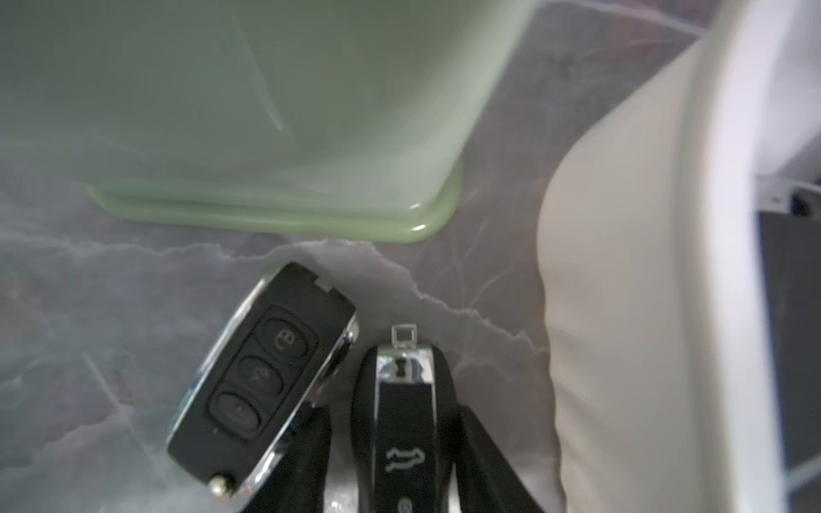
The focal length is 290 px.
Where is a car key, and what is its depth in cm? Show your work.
Position in the image: (286, 339)
Edge pixels: (200, 480), (324, 280)
Size in the image = sqrt((324 - 200)^2 + (480 - 280)^2) = 235 px
Actual size ≈ 6.2 cm
Distance = focal length * actual size / size in the image = 290 * 6.2 / 235 = 7.7 cm
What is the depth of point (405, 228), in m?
0.10
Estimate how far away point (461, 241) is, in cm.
9.7
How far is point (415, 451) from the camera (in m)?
0.08
